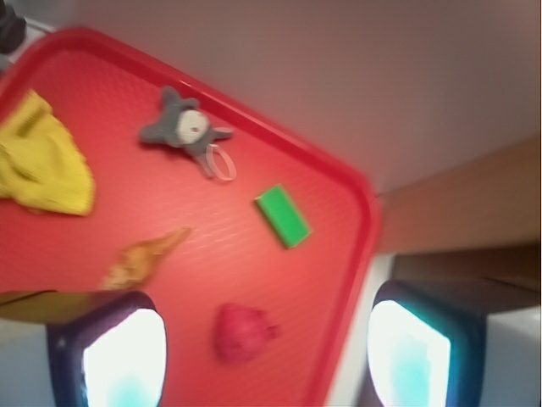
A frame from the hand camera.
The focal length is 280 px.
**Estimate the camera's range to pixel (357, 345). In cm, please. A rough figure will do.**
Roughly 31 cm.

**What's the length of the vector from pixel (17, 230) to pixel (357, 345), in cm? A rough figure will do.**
Just about 36 cm.

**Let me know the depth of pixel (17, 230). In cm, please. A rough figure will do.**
Its depth is about 23 cm.

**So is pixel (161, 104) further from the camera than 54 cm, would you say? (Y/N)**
N

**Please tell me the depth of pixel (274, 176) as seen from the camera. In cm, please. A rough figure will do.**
32 cm, roughly.

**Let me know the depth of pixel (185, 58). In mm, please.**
Its depth is about 282 mm.

